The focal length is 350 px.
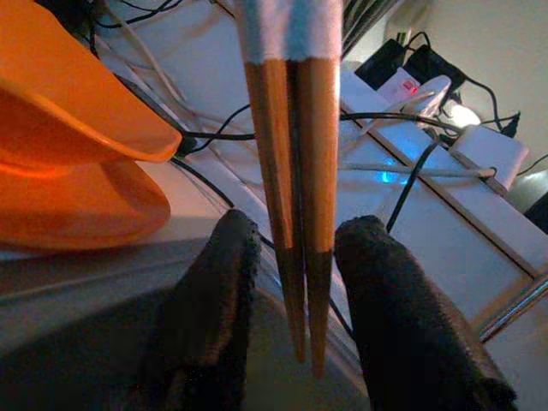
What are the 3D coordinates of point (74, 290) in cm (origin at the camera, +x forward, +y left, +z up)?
(15.2, 8.8, -4.0)

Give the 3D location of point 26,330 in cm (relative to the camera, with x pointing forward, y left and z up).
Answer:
(12.2, 8.8, -4.6)

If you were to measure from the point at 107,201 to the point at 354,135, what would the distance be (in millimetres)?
302

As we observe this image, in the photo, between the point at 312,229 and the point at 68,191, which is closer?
the point at 312,229

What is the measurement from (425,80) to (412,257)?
44.3 cm

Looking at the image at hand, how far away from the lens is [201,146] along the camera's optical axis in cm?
46.1

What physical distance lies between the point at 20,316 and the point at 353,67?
47.4cm

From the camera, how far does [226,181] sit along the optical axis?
0.46 metres

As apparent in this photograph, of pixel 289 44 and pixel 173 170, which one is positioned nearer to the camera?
pixel 289 44

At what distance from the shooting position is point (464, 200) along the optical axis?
37.3 cm

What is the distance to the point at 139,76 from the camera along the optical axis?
513mm

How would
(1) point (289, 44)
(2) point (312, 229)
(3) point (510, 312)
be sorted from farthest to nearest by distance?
1. (3) point (510, 312)
2. (2) point (312, 229)
3. (1) point (289, 44)

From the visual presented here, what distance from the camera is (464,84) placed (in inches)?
17.31

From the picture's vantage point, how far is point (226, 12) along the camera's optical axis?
488mm

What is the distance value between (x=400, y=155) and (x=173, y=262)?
0.953ft

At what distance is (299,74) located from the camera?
0.198ft

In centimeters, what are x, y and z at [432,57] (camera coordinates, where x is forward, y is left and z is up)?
(45.0, -21.4, 19.1)

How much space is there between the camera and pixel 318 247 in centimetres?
8.3

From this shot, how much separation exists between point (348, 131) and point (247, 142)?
0.14 meters

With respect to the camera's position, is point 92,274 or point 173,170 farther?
point 173,170

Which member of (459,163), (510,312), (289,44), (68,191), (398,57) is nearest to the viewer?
(289,44)

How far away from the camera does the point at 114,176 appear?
25.6 cm

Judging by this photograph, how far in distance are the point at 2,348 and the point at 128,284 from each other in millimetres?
71
